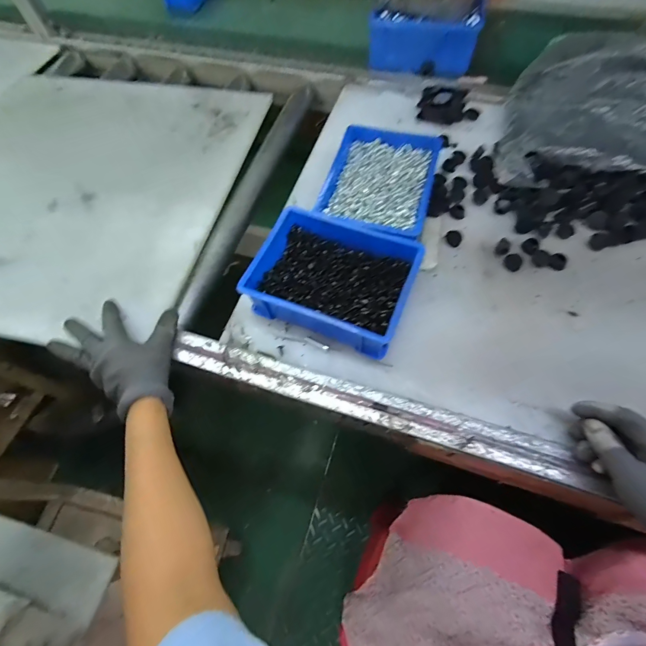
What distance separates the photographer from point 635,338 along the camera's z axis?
43.2cm

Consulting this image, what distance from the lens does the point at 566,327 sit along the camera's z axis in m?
0.453

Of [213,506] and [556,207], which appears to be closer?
[556,207]

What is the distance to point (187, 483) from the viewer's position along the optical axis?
1.186ft

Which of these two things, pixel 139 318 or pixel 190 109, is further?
pixel 190 109

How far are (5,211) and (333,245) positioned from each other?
555 millimetres

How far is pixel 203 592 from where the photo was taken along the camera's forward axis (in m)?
0.296

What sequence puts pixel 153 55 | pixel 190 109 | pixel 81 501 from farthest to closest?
pixel 81 501 → pixel 153 55 → pixel 190 109

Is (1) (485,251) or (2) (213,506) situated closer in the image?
(1) (485,251)

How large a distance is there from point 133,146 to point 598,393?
2.668 feet

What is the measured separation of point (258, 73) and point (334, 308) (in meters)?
0.599

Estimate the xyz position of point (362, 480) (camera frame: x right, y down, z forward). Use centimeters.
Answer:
(12.3, 48.3, 105.9)

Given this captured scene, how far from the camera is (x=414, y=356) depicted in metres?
0.435

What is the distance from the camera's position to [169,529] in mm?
313

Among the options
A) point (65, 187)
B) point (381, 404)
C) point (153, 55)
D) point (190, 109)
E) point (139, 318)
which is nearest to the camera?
point (381, 404)

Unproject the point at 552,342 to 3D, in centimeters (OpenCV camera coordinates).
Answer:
(29.6, 2.5, 44.5)

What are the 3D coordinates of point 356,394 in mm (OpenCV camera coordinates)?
(41, 87, 419)

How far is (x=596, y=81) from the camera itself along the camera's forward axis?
0.535 metres

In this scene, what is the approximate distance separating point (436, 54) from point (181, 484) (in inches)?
31.96

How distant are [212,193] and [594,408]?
1.951ft

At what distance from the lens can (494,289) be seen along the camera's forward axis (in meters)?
0.476

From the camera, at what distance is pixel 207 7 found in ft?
2.796

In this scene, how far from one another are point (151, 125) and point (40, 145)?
211mm
